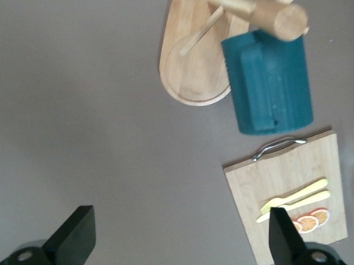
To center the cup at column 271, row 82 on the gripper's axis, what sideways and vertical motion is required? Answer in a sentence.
I'd say 7.1 centimeters to the right and 8.0 centimeters up.

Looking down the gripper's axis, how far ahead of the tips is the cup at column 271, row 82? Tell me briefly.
About 9.7 centimeters along the axis.

